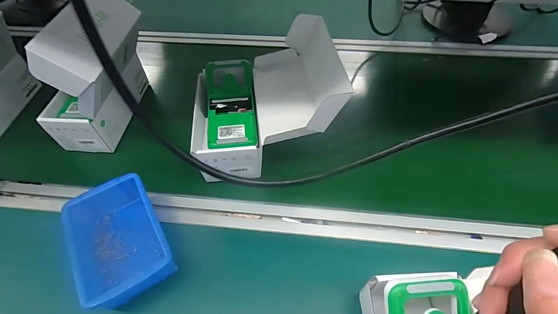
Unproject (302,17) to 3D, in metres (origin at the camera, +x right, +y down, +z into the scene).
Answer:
(0.035, -0.210, 0.439)

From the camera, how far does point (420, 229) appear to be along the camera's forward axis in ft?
1.37

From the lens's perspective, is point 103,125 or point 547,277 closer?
point 547,277

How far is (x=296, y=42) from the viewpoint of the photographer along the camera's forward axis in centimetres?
47.0

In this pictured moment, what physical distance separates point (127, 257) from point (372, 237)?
329 millimetres

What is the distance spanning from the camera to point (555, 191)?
34.12 inches

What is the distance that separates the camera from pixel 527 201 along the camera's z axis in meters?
0.92

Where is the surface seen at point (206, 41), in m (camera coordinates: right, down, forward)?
(-0.159, -0.254, 0.644)

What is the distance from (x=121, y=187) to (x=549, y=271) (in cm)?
41.9

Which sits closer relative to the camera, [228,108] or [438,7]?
[228,108]

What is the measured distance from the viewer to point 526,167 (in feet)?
3.03

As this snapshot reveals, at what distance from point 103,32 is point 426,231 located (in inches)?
20.98

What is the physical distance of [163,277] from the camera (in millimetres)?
361

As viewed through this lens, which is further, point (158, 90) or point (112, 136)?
point (158, 90)

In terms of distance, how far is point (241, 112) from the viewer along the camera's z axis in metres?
0.46

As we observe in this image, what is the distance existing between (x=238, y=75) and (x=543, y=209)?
1.01 m

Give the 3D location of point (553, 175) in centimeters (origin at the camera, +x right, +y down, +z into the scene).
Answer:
(81.8, 5.5, 87.1)

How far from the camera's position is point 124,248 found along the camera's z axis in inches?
15.05

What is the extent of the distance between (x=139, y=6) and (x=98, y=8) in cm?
28.1

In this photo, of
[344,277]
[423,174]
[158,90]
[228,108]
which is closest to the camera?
[344,277]

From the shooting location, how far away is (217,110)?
0.46 metres

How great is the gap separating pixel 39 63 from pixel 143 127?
0.23 m

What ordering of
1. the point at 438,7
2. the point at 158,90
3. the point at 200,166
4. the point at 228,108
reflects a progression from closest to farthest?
the point at 200,166, the point at 228,108, the point at 158,90, the point at 438,7
